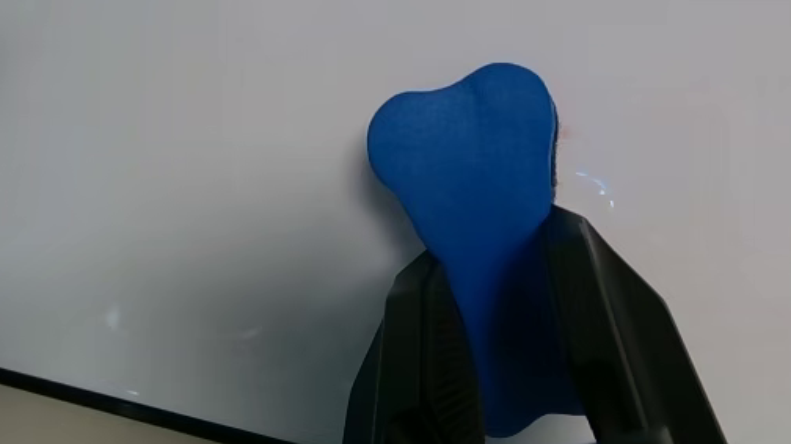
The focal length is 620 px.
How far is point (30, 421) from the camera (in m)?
0.169
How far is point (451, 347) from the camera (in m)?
0.109
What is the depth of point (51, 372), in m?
0.169
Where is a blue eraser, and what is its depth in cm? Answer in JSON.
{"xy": [471, 184], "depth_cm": 12.6}
